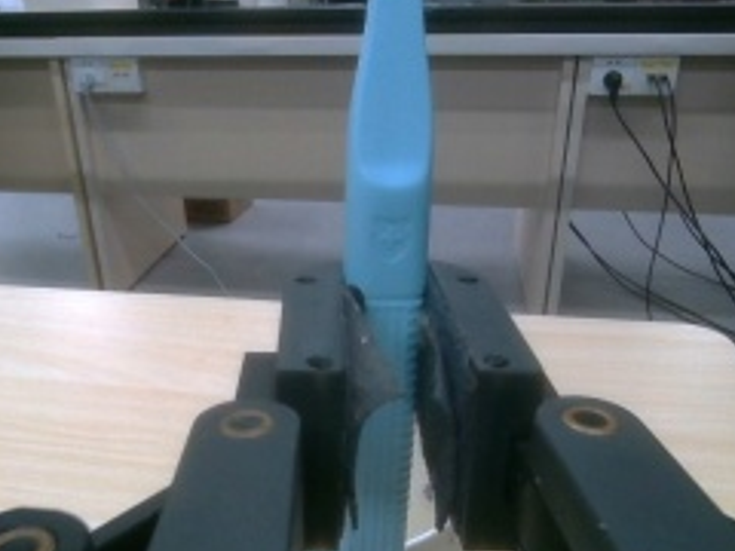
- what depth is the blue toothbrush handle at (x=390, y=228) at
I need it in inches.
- Roughly 3.7 inches.
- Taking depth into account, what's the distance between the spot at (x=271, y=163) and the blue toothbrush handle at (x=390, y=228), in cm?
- Approximately 144.4 centimetres.
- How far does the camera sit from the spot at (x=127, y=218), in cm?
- Roughly 170.4 centimetres from the viewpoint.
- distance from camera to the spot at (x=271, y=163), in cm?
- 149.8 centimetres.
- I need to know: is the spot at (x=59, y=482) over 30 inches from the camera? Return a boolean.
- False
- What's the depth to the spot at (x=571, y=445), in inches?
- Depth: 2.7 inches.
